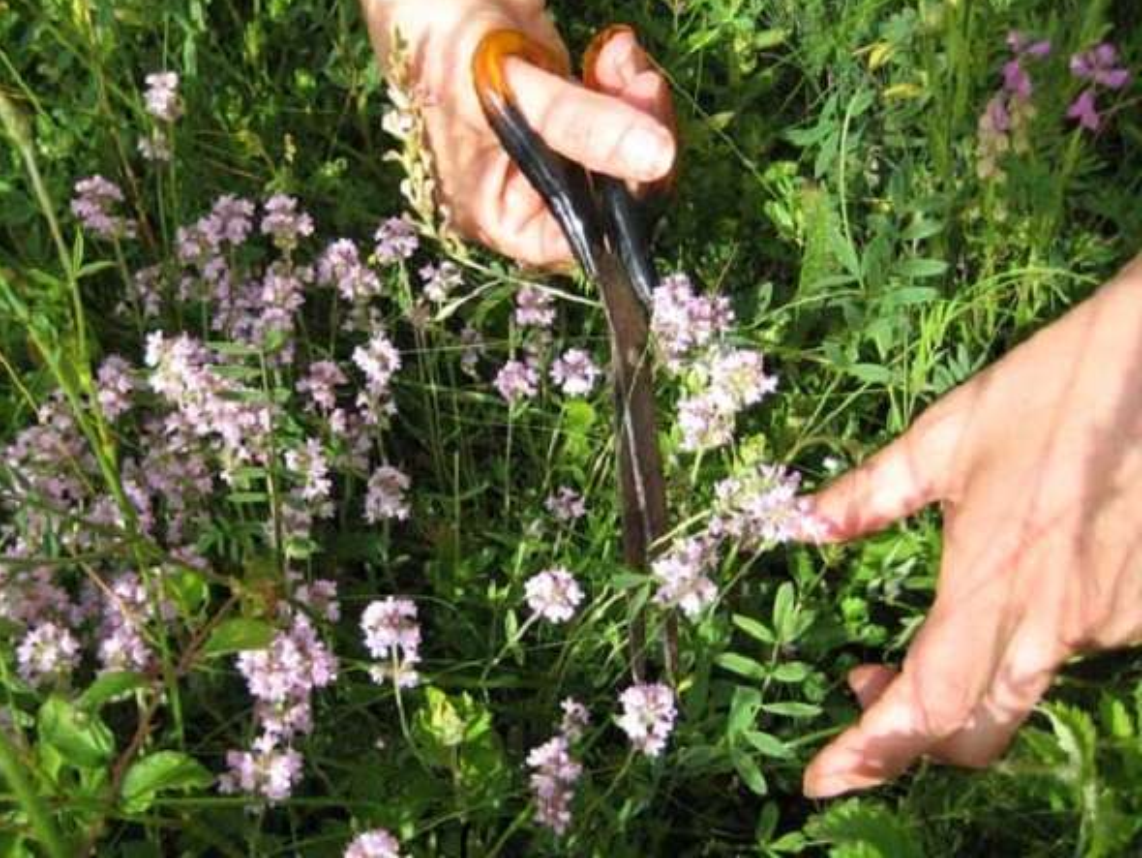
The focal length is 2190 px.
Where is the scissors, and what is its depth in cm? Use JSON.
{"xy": [616, 281], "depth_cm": 66.6}
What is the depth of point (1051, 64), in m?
0.70
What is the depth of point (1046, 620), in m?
0.64
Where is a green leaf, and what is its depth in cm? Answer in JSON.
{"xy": [161, 779], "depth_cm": 56.9}
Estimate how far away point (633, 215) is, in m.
0.68
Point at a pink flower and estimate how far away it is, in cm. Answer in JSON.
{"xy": [763, 508], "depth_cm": 63.3}
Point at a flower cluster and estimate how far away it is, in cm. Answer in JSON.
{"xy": [283, 696], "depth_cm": 61.3}
